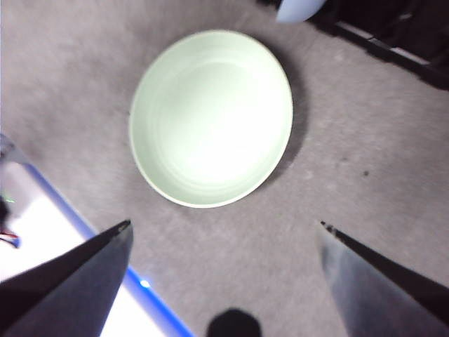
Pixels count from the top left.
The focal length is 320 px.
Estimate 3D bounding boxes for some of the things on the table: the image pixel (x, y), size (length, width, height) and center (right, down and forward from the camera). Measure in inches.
- light green plate: [210, 119]; [7.6, 7.3, 1.0]; [-0.7, -2.1, 14.2] in

